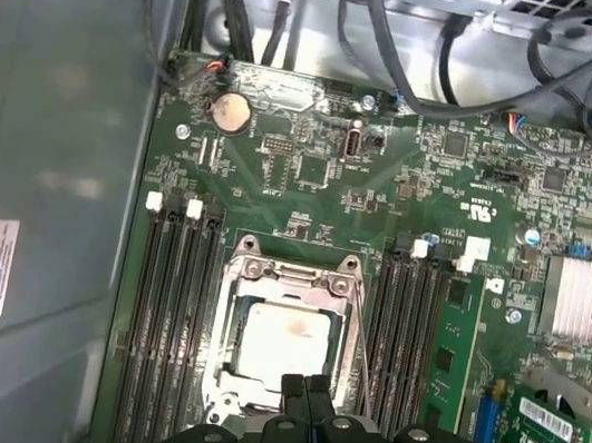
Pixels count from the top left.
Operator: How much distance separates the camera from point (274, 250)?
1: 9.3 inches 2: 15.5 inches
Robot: 1
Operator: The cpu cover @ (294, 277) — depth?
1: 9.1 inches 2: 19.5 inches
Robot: 1
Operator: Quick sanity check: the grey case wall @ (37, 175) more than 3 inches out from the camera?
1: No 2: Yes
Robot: 2
